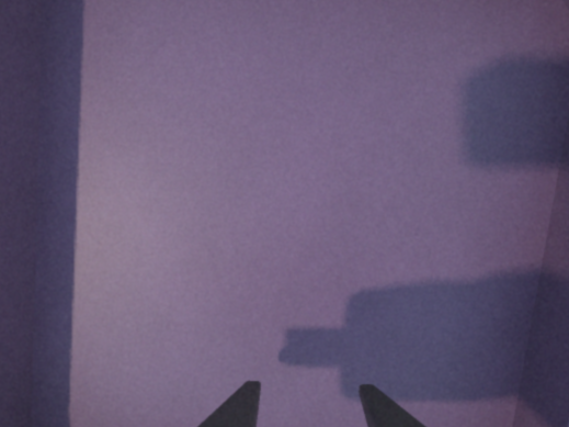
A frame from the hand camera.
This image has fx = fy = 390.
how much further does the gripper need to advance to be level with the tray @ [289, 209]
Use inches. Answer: Looks like 0.9 inches.
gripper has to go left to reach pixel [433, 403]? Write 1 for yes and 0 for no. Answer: 0
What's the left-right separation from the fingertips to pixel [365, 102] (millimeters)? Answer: Maybe 23 millimeters right.
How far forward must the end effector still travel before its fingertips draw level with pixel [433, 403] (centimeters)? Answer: Approximately 2.3 centimeters.
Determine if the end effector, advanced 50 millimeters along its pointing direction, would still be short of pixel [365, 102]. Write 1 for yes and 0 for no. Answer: 0
